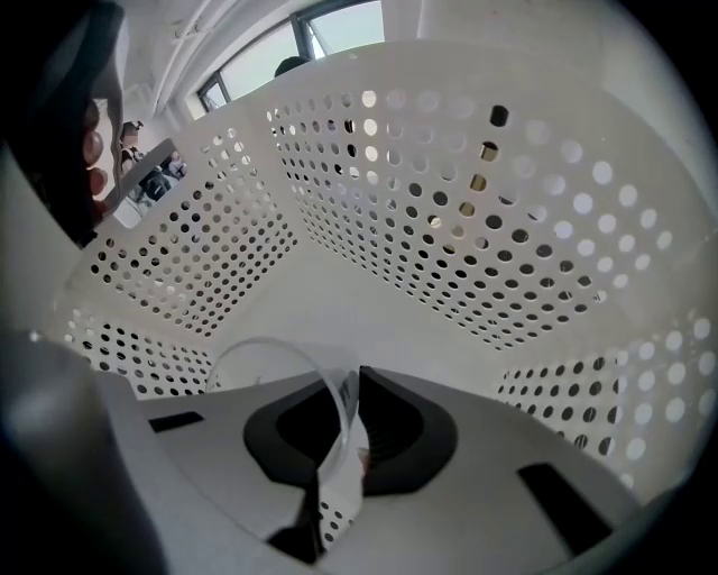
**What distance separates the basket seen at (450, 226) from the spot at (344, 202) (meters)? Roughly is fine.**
About 0.09 meters

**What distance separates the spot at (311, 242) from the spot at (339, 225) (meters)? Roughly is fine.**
About 0.09 meters

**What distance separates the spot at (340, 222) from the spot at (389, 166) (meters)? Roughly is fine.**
About 0.09 meters

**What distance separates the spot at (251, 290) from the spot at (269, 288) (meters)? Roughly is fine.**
About 0.03 meters

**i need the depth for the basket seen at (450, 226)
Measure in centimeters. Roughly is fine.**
About 10 centimeters

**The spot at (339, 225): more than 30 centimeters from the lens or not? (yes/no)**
No

